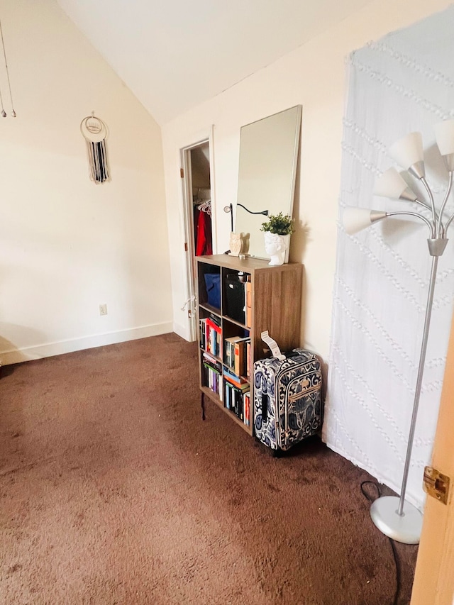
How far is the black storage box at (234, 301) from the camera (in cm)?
217.6
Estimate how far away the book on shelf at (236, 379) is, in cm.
222.1
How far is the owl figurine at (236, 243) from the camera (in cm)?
243.8
